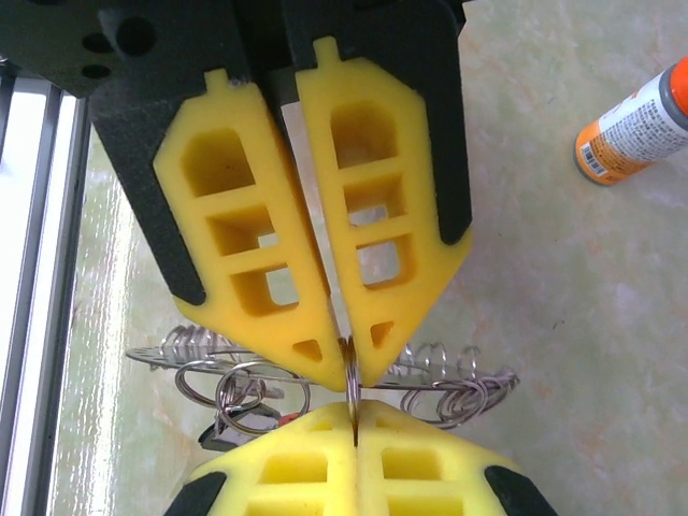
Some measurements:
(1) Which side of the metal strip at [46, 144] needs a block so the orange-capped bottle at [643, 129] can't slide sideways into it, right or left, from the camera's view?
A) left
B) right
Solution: B
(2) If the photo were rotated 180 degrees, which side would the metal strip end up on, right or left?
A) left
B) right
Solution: B
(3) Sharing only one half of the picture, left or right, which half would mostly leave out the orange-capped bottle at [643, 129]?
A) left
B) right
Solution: A
